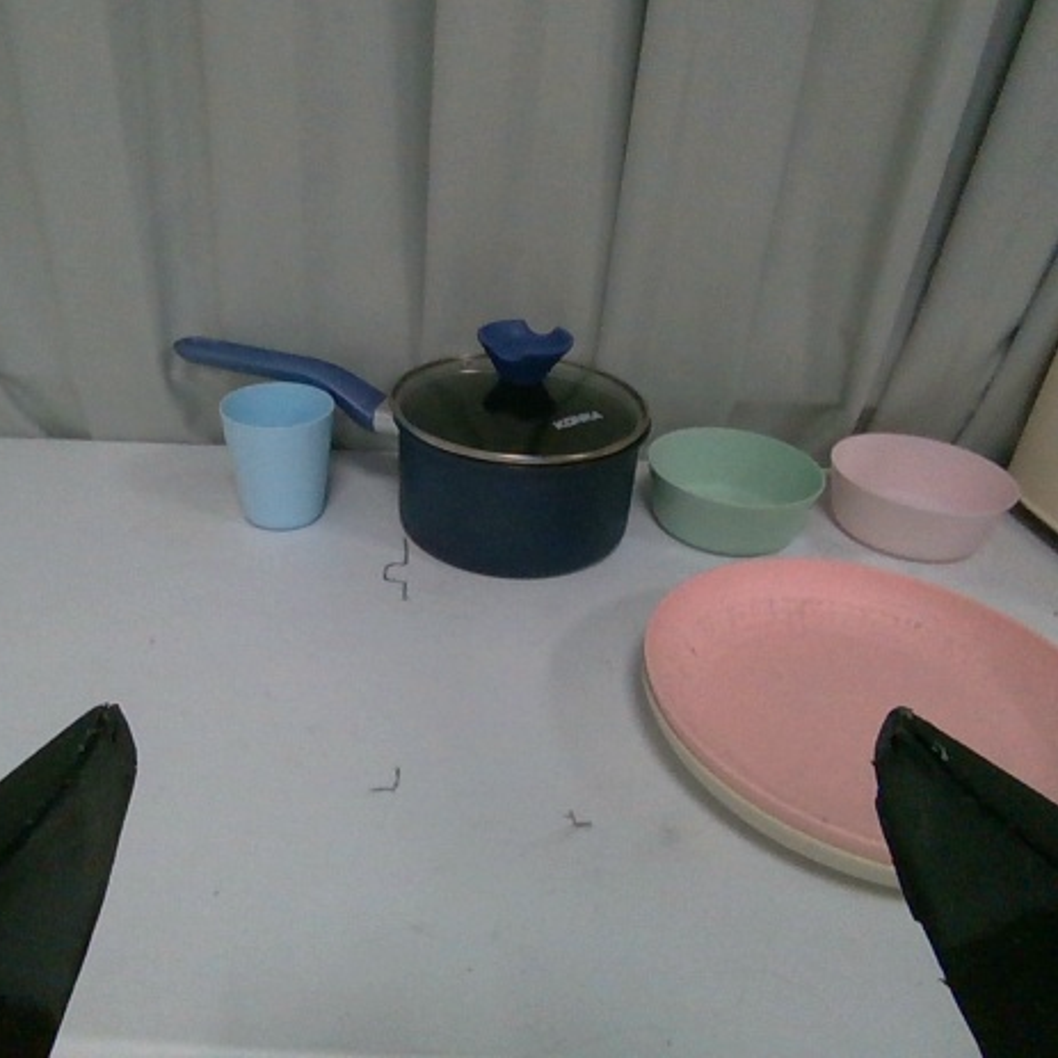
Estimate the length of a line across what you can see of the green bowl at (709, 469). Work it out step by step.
True span ≈ 11.5 cm
Edge pixels: (652, 491), (821, 491)
Apparent span = 821 − 652 = 169 px
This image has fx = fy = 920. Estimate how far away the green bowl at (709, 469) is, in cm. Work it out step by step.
Depth = focal length × true span ÷ apparent span = 920 × 11.5 ÷ 169 = 62.6 cm
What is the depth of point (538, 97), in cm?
56.2
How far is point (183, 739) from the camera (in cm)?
45.8
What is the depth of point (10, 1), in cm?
53.8
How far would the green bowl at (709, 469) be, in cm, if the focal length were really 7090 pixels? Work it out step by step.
Depth = focal length × true span ÷ apparent span = 7090 × 11.5 ÷ 169 = 482.5 cm
